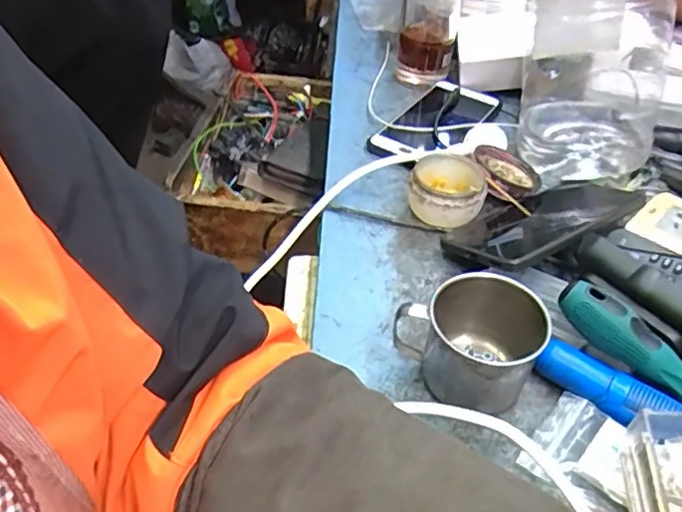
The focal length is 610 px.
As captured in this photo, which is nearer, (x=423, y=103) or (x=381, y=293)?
(x=381, y=293)

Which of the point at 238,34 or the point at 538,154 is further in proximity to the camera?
the point at 238,34

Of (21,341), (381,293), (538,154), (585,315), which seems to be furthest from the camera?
(538,154)

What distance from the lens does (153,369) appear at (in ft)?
0.90

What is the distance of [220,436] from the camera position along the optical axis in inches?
11.01

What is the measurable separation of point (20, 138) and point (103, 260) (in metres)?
0.06

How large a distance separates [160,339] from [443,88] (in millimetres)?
519

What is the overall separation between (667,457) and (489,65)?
44.7cm

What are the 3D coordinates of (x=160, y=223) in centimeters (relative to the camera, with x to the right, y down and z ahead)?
(-8.3, -1.5, 28.3)

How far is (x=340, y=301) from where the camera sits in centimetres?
44.1

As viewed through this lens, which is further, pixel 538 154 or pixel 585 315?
pixel 538 154

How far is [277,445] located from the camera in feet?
0.87

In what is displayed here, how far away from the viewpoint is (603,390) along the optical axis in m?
0.38

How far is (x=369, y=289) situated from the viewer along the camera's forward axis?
1.483 ft

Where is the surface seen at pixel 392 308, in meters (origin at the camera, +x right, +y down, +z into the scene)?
(0.038, 0.038, 0.443)

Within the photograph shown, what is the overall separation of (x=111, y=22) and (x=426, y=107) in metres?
0.40

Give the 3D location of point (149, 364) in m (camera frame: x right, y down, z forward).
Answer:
(-0.084, 0.048, 0.270)

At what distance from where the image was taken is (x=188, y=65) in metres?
1.84

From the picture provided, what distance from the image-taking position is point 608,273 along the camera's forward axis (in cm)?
42.1

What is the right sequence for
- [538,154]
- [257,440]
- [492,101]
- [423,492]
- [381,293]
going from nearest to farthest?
[423,492], [257,440], [381,293], [538,154], [492,101]

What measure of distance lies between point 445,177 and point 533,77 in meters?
0.20

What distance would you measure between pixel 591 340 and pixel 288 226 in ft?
1.17

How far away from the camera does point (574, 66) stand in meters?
0.60
